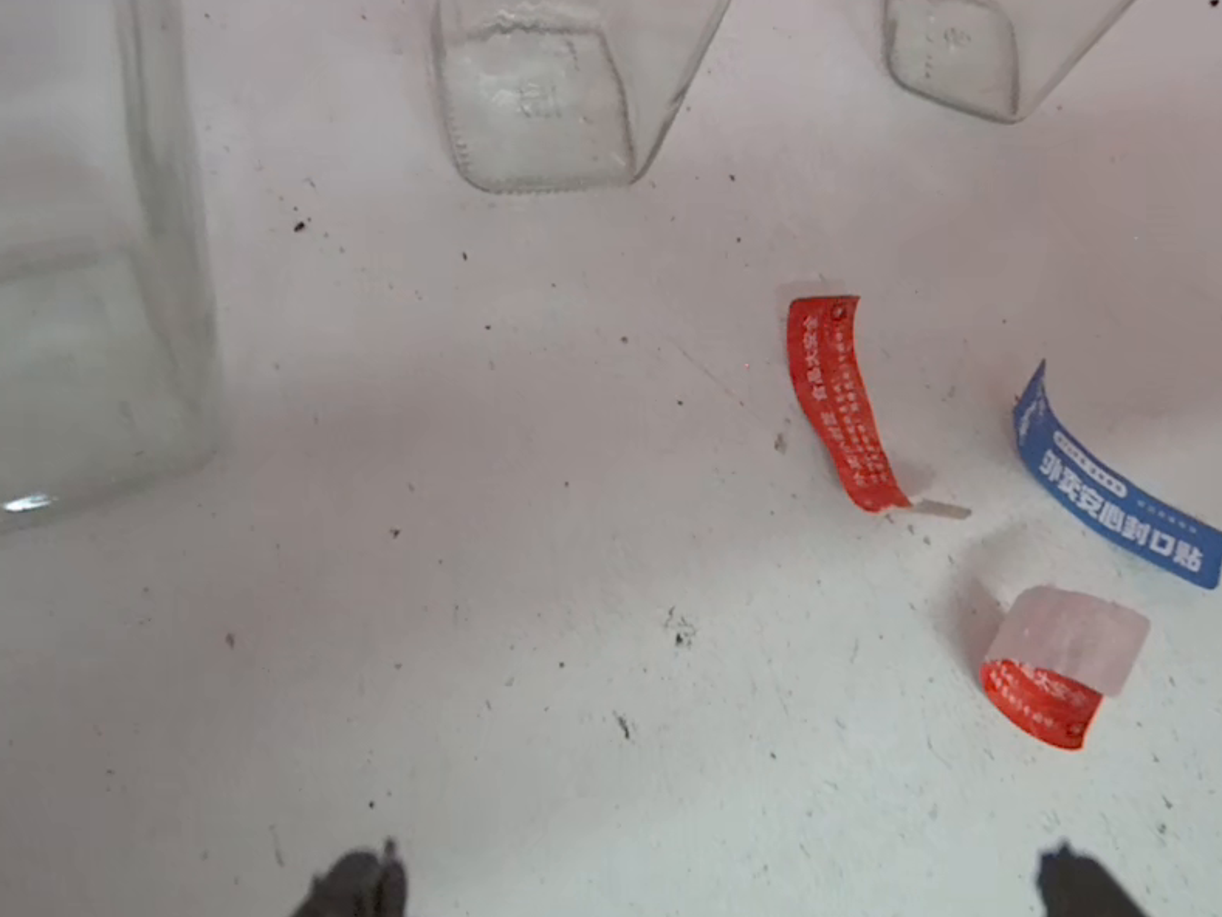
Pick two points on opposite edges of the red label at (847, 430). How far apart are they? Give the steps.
True span ≈ 5.5 cm
Opposite edges: (813, 297), (868, 512)
Span in pixels = √((868 - 813)² + (512 - 297)²) = 222 px
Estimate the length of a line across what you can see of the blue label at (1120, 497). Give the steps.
True span ≈ 7.0 cm
Opposite edges: (1018, 400), (1214, 587)
Span in pixels = √((1214 - 1018)² + (587 - 400)²) = 271 px
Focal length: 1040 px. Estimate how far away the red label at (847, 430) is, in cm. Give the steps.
Depth = focal length · true span / span in pixels = 1040 · 5.5 / 222 = 25.8 cm
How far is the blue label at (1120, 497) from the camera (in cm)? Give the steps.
Depth = focal length · true span / span in pixels = 1040 · 7.0 / 271 = 26.9 cm
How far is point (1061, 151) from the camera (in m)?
0.351
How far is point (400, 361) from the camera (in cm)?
24.0
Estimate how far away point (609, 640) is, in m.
0.229
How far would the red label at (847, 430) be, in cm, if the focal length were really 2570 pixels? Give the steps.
Depth = focal length · true span / span in pixels = 2570 · 5.5 / 222 = 63.7 cm
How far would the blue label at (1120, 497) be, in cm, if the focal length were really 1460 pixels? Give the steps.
Depth = focal length · true span / span in pixels = 1460 · 7.0 / 271 = 37.7 cm
